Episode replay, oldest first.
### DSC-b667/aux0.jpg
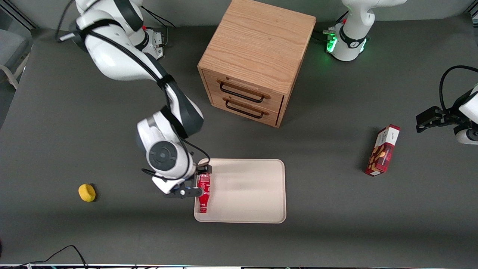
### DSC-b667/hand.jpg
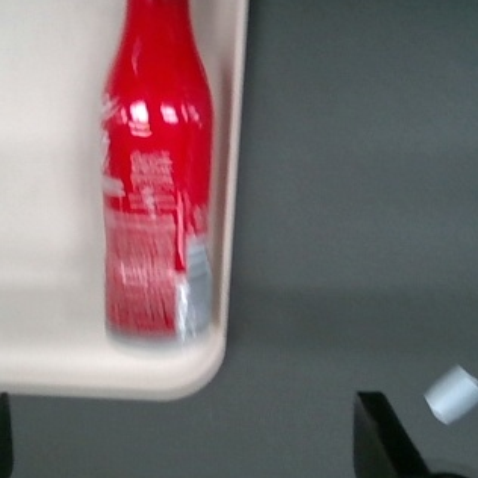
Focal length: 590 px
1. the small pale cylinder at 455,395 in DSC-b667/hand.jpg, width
1.2 in.
